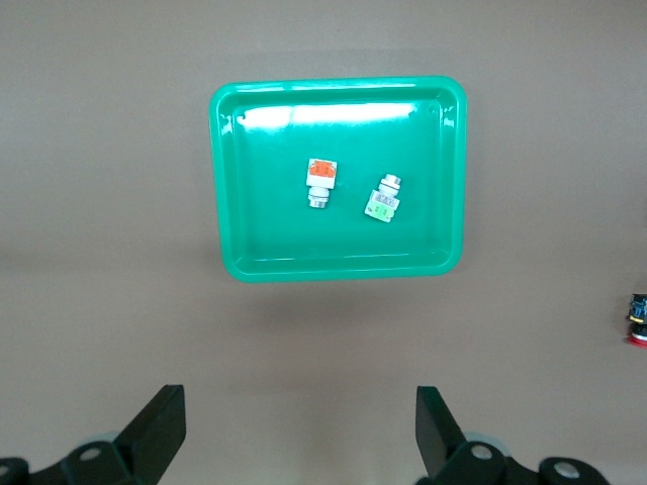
### Determine whether the green tray @ (400,126) is wider than 8.4 in. Return a boolean.
true

### What is the depth value of the green tray @ (400,126)?
21 in

